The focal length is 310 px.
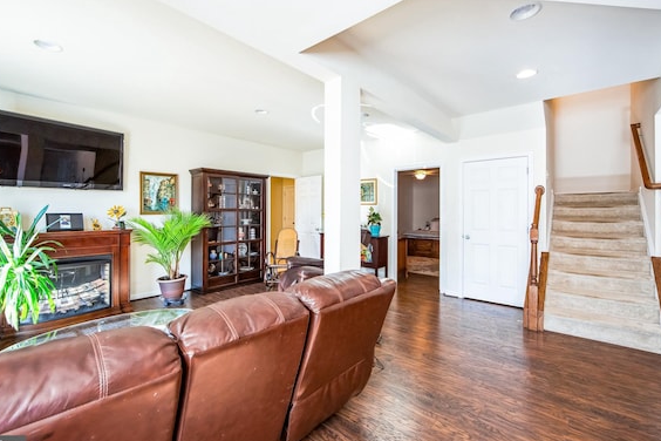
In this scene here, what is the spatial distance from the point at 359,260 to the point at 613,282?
9.66ft

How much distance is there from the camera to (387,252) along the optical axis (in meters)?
5.41

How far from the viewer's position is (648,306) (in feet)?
10.1

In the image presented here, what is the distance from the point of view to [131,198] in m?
4.15

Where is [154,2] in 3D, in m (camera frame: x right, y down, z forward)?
(-1.09, -1.35, 1.87)

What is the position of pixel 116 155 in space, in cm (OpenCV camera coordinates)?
(-275, -84, 391)

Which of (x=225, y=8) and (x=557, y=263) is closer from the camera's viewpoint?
(x=225, y=8)

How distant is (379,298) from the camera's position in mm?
1648

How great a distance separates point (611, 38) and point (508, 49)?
2.31 feet

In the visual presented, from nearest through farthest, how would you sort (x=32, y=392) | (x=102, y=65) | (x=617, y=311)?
1. (x=32, y=392)
2. (x=102, y=65)
3. (x=617, y=311)

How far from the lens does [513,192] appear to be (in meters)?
4.16

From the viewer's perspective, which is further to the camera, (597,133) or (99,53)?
(597,133)

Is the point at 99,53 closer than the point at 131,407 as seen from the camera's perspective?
No

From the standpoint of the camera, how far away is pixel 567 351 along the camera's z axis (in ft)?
9.35

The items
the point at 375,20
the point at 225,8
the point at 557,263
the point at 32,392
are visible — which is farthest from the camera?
the point at 557,263

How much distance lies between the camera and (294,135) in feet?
17.0

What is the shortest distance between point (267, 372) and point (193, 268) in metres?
4.09

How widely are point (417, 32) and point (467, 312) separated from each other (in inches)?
124

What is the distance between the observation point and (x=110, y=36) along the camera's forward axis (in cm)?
219

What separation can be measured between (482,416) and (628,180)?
4.90 metres

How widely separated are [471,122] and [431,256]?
2.80 meters

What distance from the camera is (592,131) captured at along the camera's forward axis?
196 inches

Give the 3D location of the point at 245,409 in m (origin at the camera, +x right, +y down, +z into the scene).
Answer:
(-0.32, 0.71, 1.18)
